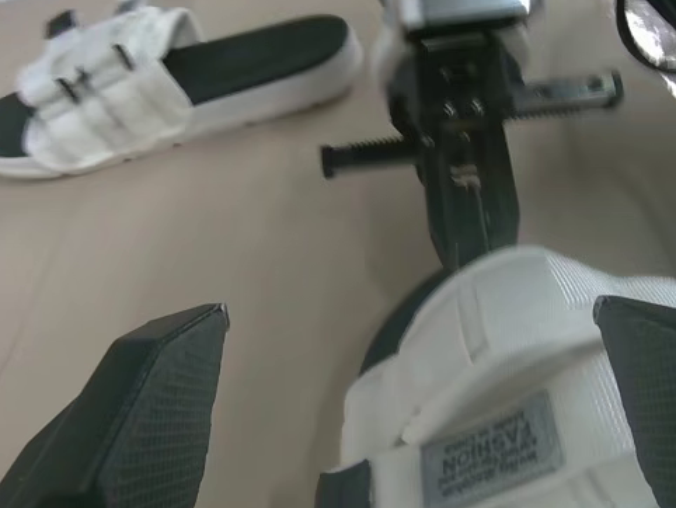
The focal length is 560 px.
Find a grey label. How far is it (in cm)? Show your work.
Location: (512, 449)
Opposite edges: (475, 429), (503, 491)
Apparent span = √((503 - 475)² + (491 - 429)²) = 68 px
Physical span ≈ 1.7 cm
Distance = focal length × physical span / apparent span = 560 × 1.7 / 68 = 14.0 cm
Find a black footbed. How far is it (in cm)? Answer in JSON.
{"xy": [219, 68], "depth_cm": 34.1}
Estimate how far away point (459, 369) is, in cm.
14.0
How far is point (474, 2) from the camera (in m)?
0.18
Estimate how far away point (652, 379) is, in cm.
8.4
